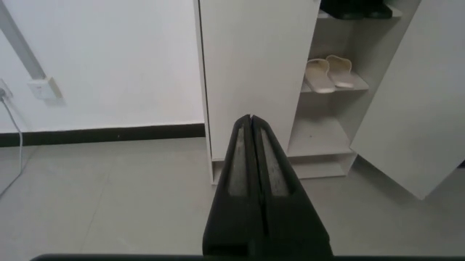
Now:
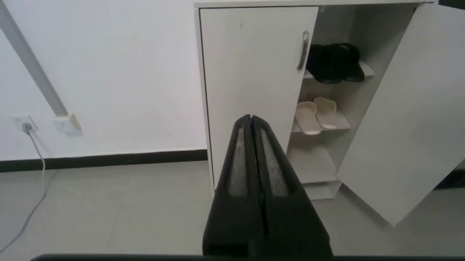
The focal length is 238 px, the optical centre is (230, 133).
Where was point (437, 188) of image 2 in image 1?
[461, 166]
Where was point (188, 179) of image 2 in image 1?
[183, 156]
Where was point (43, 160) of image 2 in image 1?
[21, 134]
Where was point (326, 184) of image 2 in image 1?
[337, 160]
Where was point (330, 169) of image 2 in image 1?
[343, 140]
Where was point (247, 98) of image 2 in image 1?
[250, 36]
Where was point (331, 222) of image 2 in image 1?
[345, 201]
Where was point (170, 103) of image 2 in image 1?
[162, 65]
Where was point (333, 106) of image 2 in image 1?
[348, 66]
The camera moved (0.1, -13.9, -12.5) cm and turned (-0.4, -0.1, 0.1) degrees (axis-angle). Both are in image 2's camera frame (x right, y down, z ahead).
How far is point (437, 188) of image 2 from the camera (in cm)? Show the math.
Match in image 1: (461, 166)
Lens distortion: small
With the camera's turn undone = (461, 166) rotated by (0.4, 0.1, -0.1) degrees = (462, 164)
Parallax in x = 462 − 437 = 25 px
Pixels from centre = 462 − 230 = 232 px
Depth = (focal length × move right − pixels from centre × move ahead) ÷ parallax = (238 × 0.1 − 232 × (-12.5)) ÷ 25 = (23.8 − (-2900)) ÷ 25 = 2923.8 ÷ 25 = 117.0 cm
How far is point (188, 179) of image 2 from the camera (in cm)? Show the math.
Match in image 1: (183, 156)
Lens distortion: small
With the camera's turn undone = (183, 156) rotated by (0.4, 0.1, -0.1) degrees = (184, 154)
Parallax in y = 154 − 179 = -25 px
Pixels from centre = 154 − 133 = 21 px
Depth = (focal length × move down − pixels from centre × move ahead) ÷ parallax = (238 × (-13.9) − 21 × (-12.5)) ÷ (-25) = (-3308.2 − (-262.5)) ÷ (-25) = -3045.7 ÷ (-25) = 121.8 cm
